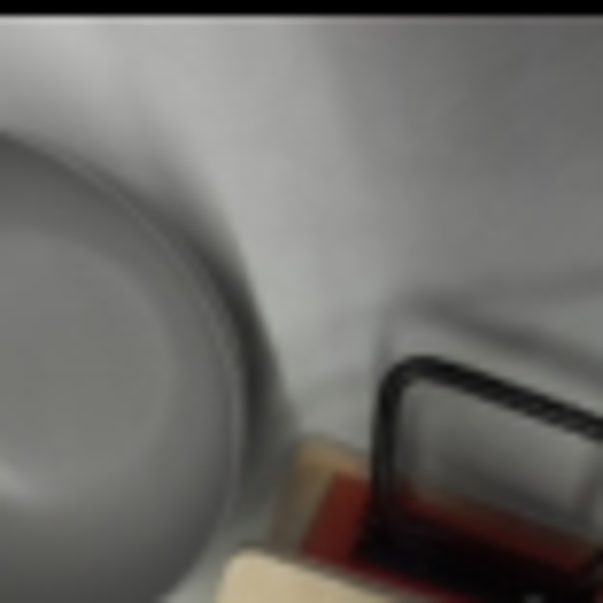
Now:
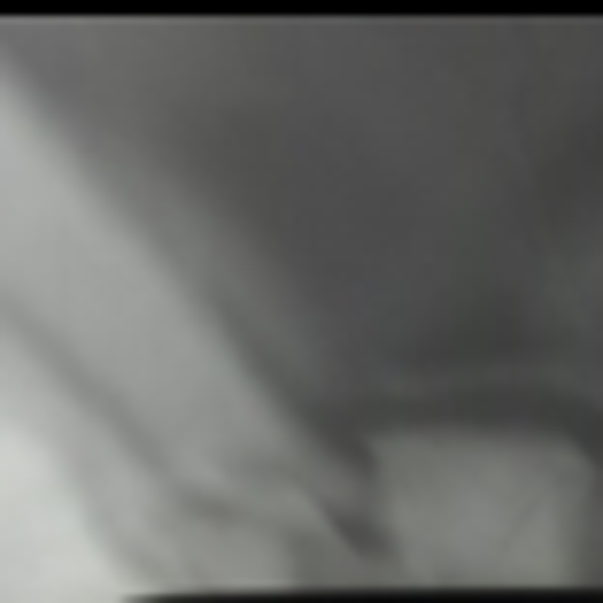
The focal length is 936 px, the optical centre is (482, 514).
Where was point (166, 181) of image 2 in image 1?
[490, 202]
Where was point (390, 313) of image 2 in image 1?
[555, 294]
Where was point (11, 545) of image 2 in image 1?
[326, 336]
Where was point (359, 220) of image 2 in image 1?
[561, 250]
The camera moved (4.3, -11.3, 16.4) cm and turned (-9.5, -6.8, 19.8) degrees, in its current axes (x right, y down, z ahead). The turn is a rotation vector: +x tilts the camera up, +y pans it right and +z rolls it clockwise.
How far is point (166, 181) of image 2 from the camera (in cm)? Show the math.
In image 1: (490, 202)
Lens distortion: small
Corrected for the turn = (490, 202) rotated by (9.5, 6.8, -19.8) degrees = (462, 18)
Parallax in x = 462 - 166 = 296 px
Pixels from centre = 462 - 482 = -20 px
Depth = (focal length · move right - pixels from centre · move ahead) / parallax = (936 · 4.3 - (-20) · 16.4) / 296 = (4024.8 - (-328)) / 296 = 4352.8 / 296 = 14.7 cm
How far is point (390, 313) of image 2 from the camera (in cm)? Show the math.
In image 1: (555, 294)
Lens distortion: small
Corrected for the turn = (555, 294) rotated by (9.5, 6.8, -19.8) degrees = (561, 88)
Parallax in y = 88 - 313 = -225 px
Pixels from centre = 88 - 514 = -426 px
Depth = (focal length · move down - pixels from centre · move ahead) / parallax = (936 · (-11.3) - (-426) · 16.4) / (-225) = (-10576.8 - (-6986.4)) / (-225) = -3590.4 / (-225) = 16.0 cm
